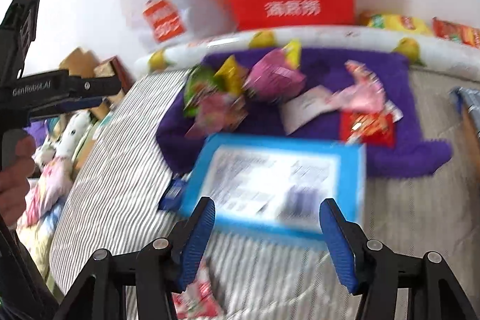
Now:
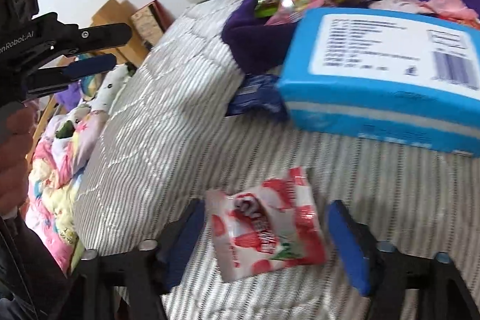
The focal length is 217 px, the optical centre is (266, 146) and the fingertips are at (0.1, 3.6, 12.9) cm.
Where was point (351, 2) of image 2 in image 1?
[262, 104]
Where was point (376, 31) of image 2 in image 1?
[248, 169]
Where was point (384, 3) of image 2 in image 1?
[290, 105]
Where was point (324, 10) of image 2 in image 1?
[220, 139]
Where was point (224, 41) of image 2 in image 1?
[157, 143]
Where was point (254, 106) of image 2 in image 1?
[174, 210]
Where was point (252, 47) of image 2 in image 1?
[176, 156]
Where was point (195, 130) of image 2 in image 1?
[137, 219]
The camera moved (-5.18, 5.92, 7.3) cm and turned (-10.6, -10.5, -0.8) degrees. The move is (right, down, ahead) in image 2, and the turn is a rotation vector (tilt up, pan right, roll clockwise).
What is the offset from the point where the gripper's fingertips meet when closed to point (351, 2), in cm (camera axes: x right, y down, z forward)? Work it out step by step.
Same point in image 1: (262, 104)
Lens distortion: too large to triangulate
Estimated depth: about 20.0 cm
Right of the camera: about 10.0 cm
Down from the camera: about -16.9 cm
From the fingertips = (right, down, depth) - fingertips = (10.0, -16.9, 20.0) - (0.1, 3.6, 12.9) = (9.9, -20.5, 7.1) cm
Is that point where the fingertips would close? no
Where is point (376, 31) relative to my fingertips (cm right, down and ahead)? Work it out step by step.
Same point in image 1: (248, 169)
Lens distortion: too large to triangulate
Estimated depth: about 11.3 cm
Right of the camera: about 7.1 cm
Down from the camera: about -7.4 cm
From the fingertips = (right, down, depth) - fingertips = (7.1, -7.4, 11.3) - (0.1, 3.6, 12.9) = (7.0, -11.0, -1.6) cm
Is that point where the fingertips would close? no
